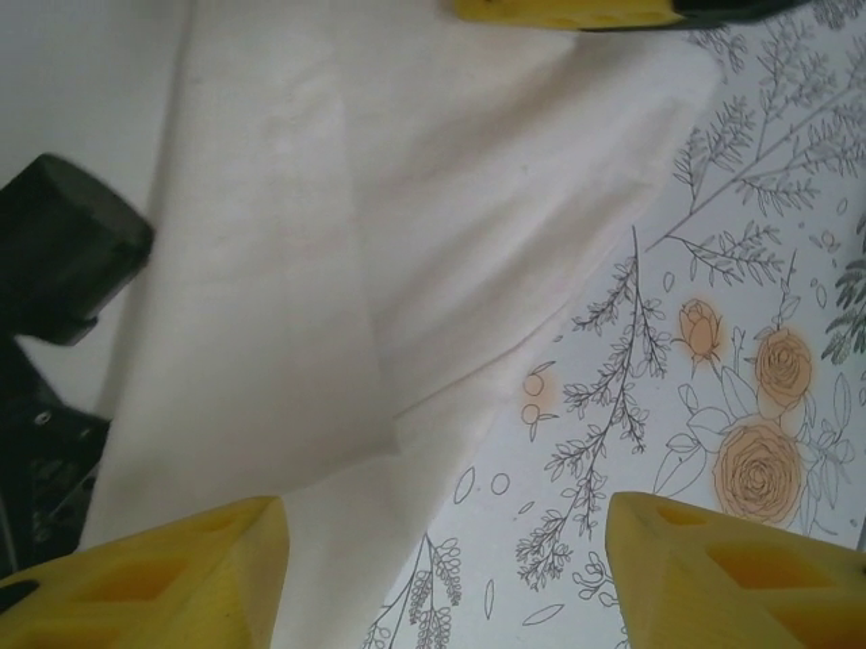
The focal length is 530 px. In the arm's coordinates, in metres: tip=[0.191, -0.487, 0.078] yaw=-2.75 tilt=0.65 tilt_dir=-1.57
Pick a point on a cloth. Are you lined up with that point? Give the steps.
Cloth: at (398, 185)
Going straight down, the gripper lands at: (388, 475)
Offset right in the image ≈ 0.003 m
Offset up in the image ≈ 0.085 m
Image right, in the arm's axes = (cos(yaw), sin(yaw)) = (cos(-2.75), sin(-2.75)) = (-0.924, -0.382)
Image up, in the arm's axes = (-sin(yaw), cos(yaw)) = (0.382, -0.924)
Move = offset right * image right + offset up * image up = 0.003 * (-0.924, -0.382) + 0.085 * (0.382, -0.924) = (0.030, -0.080) m
New position = tip + move = (0.191, -0.487) + (0.030, -0.080) = (0.221, -0.567) m
Distance to move = sqrt(0.030^2 + (-0.080)^2) = 0.085 m
Lined up (within 0.02 m)? 0.085 >= 0.02, so no
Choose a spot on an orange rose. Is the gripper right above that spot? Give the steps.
Orange rose: at (782, 364)
Going straight down, the gripper lands at: (388, 475)
Offset right in the image ≈ 0.146 m
Offset up in the image ≈ 0.033 m
Image right, in the arm's axes = (cos(yaw), sin(yaw)) = (cos(-2.75), sin(-2.75)) = (-0.924, -0.382)
Image up, in the arm's axes = (-sin(yaw), cos(yaw)) = (0.382, -0.924)
Move = offset right * image right + offset up * image up = 0.146 * (-0.924, -0.382) + 0.033 * (0.382, -0.924) = (-0.122, -0.086) m
New position = tip + move = (0.191, -0.487) + (-0.122, -0.086) = (0.069, -0.573) m
Distance to move = sqrt((-0.122)^2 + (-0.086)^2) = 0.149 m
Lined up (within 0.02 m)? 0.149 >= 0.02, so no
